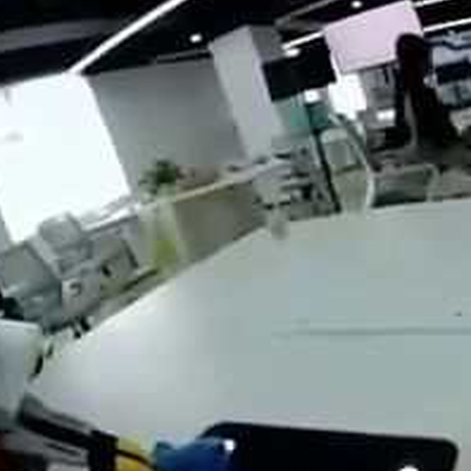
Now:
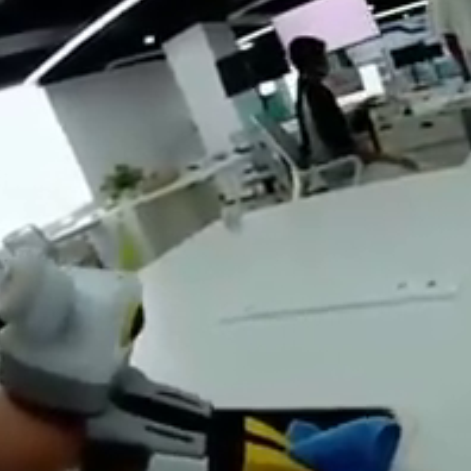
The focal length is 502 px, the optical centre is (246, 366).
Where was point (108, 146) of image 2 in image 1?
[149, 140]
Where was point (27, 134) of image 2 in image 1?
[68, 123]
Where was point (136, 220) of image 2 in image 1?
[173, 217]
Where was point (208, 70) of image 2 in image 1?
[253, 73]
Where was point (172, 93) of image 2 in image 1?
[216, 93]
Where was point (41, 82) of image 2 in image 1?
[85, 72]
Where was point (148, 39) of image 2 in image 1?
[195, 37]
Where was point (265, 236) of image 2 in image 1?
[312, 249]
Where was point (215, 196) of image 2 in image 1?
[253, 199]
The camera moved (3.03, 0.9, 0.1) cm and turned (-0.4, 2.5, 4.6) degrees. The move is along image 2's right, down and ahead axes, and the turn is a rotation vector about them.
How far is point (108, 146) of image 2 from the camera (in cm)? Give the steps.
In image 1: (149, 140)
Lens distortion: too large to triangulate
Depth by eye ≈ 534.7 cm
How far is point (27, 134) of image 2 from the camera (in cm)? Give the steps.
In image 1: (68, 123)
Lens distortion: too large to triangulate
Depth by eye ≈ 469.1 cm
